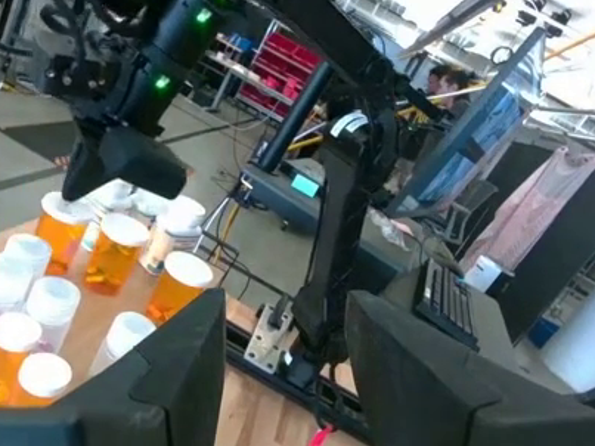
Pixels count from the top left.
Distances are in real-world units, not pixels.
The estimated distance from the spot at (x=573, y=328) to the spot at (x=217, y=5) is 406 centimeters.
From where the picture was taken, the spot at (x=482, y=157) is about 123 centimeters away.
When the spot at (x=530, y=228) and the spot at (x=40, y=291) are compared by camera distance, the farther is the spot at (x=530, y=228).
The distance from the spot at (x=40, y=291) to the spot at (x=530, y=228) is 405 centimeters.
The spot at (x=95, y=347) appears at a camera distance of 36 centimeters.
